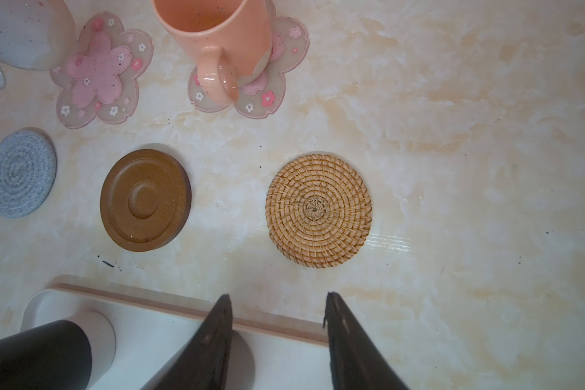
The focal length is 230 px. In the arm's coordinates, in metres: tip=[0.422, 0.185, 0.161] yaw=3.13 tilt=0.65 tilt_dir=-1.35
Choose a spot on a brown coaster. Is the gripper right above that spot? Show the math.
Brown coaster: pixel (146, 188)
Where the gripper would land: (299, 254)
Error right in the image ≈ -0.177 m
Error up in the image ≈ 0.065 m
Image right, in the arm's axes = (cos(yaw), sin(yaw)) = (cos(3.13), sin(3.13)) = (-1.000, 0.012)
Image up, in the arm's axes = (-sin(yaw), cos(yaw)) = (-0.012, -1.000)
Move = error right · image right + error up · image up = -0.177 · (-1.000, 0.012) + 0.065 · (-0.012, -1.000) = (0.176, -0.067) m
Target = tip + move = (0.422, 0.185) + (0.176, -0.067) = (0.598, 0.118) m
Length of the move = √(0.176² + (-0.067)²) = 0.188 m
Lined up (within 0.02 m)? 0.188 ≥ 0.02, so no
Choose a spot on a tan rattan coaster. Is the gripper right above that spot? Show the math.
Tan rattan coaster: pixel (317, 198)
Where the gripper would land: (299, 254)
Error right in the image ≈ 0.019 m
Error up in the image ≈ 0.052 m
Image right, in the arm's axes = (cos(yaw), sin(yaw)) = (cos(3.13), sin(3.13)) = (-1.000, 0.012)
Image up, in the arm's axes = (-sin(yaw), cos(yaw)) = (-0.012, -1.000)
Move = error right · image right + error up · image up = 0.019 · (-1.000, 0.012) + 0.052 · (-0.012, -1.000) = (-0.020, -0.052) m
Target = tip + move = (0.422, 0.185) + (-0.020, -0.052) = (0.402, 0.133) m
Length of the move = √((-0.020)² + (-0.052)²) = 0.056 m
Lined up (within 0.02 m)? 0.056 ≥ 0.02, so no
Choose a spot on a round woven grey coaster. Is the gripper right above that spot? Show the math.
Round woven grey coaster: pixel (21, 172)
Where the gripper would land: (299, 254)
Error right in the image ≈ -0.360 m
Error up in the image ≈ 0.088 m
Image right, in the arm's axes = (cos(yaw), sin(yaw)) = (cos(3.13), sin(3.13)) = (-1.000, 0.012)
Image up, in the arm's axes = (-sin(yaw), cos(yaw)) = (-0.012, -1.000)
Move = error right · image right + error up · image up = -0.360 · (-1.000, 0.012) + 0.088 · (-0.012, -1.000) = (0.359, -0.092) m
Target = tip + move = (0.422, 0.185) + (0.359, -0.092) = (0.781, 0.093) m
Length of the move = √(0.359² + (-0.092)²) = 0.371 m
Lined up (within 0.02 m)? 0.371 ≥ 0.02, so no
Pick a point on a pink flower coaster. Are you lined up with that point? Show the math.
Pink flower coaster: pixel (96, 77)
Where the gripper would land: (299, 254)
Error right in the image ≈ -0.267 m
Error up in the image ≈ 0.206 m
Image right, in the arm's axes = (cos(yaw), sin(yaw)) = (cos(3.13), sin(3.13)) = (-1.000, 0.012)
Image up, in the arm's axes = (-sin(yaw), cos(yaw)) = (-0.012, -1.000)
Move = error right · image right + error up · image up = -0.267 · (-1.000, 0.012) + 0.206 · (-0.012, -1.000) = (0.265, -0.209) m
Target = tip + move = (0.422, 0.185) + (0.265, -0.209) = (0.687, -0.024) m
Length of the move = √(0.265² + (-0.209)²) = 0.337 m
Lined up (within 0.02 m)? 0.337 ≥ 0.02, so no
